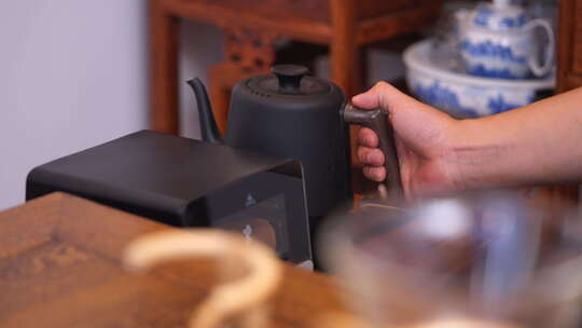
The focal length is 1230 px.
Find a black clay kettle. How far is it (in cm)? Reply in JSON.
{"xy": [301, 130], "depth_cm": 134.0}
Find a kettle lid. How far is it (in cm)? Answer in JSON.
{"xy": [289, 83], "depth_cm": 136.9}
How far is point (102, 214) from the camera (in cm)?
113.5
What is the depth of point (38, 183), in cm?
129.3
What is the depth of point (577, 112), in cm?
154.3
